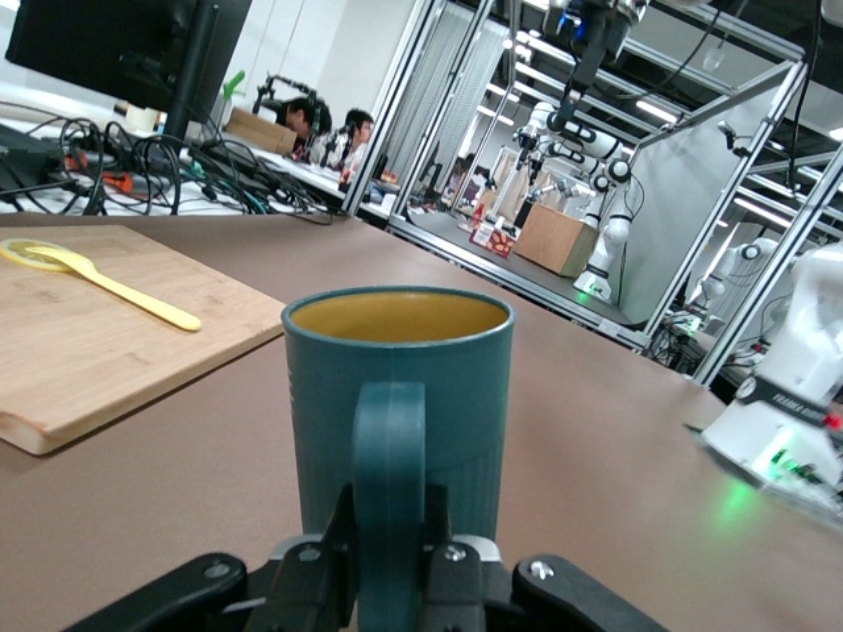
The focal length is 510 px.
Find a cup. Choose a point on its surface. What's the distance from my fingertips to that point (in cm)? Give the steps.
Where the fingertips would meet: pixel (393, 514), depth ≈ 16.4 cm
Cup: pixel (399, 369), depth ≈ 13.7 cm
Ahead = object depth − fingertip depth = 13.7 − 16.4 = -2.7 cm
Right of the fingertips ≈ 0.3 cm
Down from the fingertips ≈ -5.0 cm
Total distance = √(ahead² + right² + down²) = √((-2.7)² + 0.3² + (-5.0)²) = 5.7 cm
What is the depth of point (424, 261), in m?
1.385
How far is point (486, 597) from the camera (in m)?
0.107
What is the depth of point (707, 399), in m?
1.318
